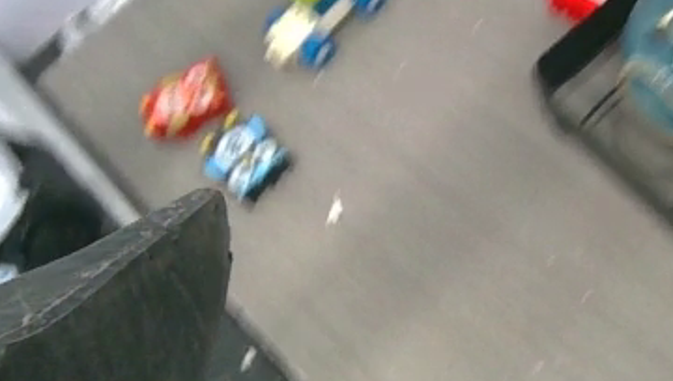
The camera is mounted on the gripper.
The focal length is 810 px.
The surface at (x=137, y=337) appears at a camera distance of 11.8 centimetres.
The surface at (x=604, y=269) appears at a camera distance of 53.0 centimetres.
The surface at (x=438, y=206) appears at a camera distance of 59.3 centimetres.
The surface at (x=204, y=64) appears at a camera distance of 69.9 centimetres.
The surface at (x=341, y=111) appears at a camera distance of 65.6 centimetres.
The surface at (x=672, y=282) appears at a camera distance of 51.0 centimetres.
